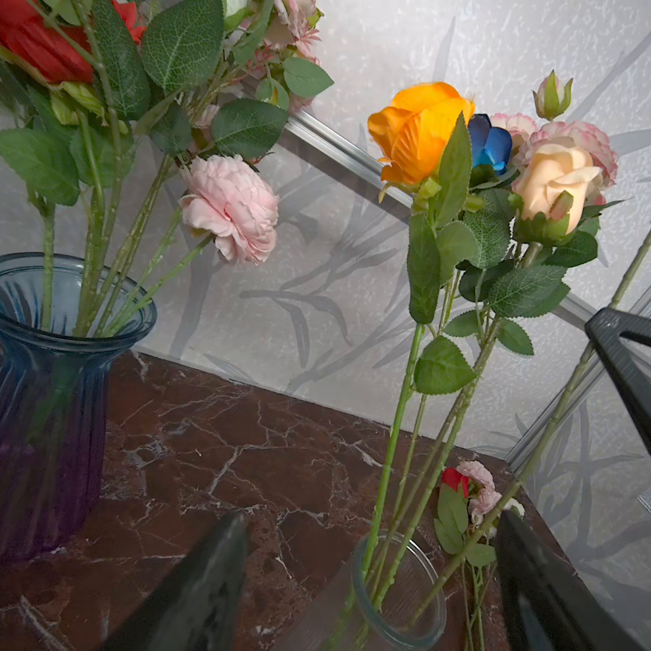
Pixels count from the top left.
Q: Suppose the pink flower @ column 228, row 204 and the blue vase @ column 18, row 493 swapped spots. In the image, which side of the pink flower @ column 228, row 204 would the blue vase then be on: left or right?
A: right
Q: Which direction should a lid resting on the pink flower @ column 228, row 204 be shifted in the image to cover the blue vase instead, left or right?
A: left
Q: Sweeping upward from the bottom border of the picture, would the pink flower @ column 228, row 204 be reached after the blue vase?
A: yes
